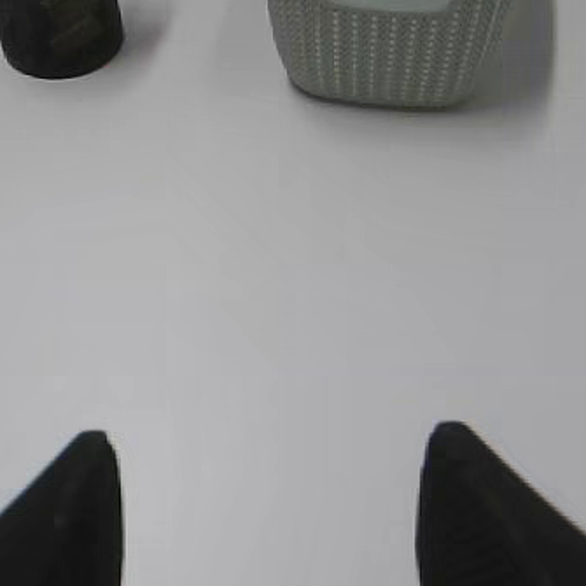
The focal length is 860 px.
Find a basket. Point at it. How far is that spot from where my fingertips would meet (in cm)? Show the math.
Where the fingertips would meet: pixel (273, 496), depth ≈ 12.1 cm
Basket: pixel (408, 41), depth ≈ 46.7 cm
Ahead = object depth - fingertip depth = 46.7 - 12.1 = 34.6 cm
Right of the fingertips ≈ 7.0 cm
Down from the fingertips ≈ -17.5 cm
Straight-line distance = √(ahead² + right² + down²) = √(34.6² + 7.0² + (-17.5)²) = 39.4 cm
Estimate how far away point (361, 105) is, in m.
0.517
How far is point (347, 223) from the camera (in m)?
0.461
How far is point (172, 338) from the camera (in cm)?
41.8
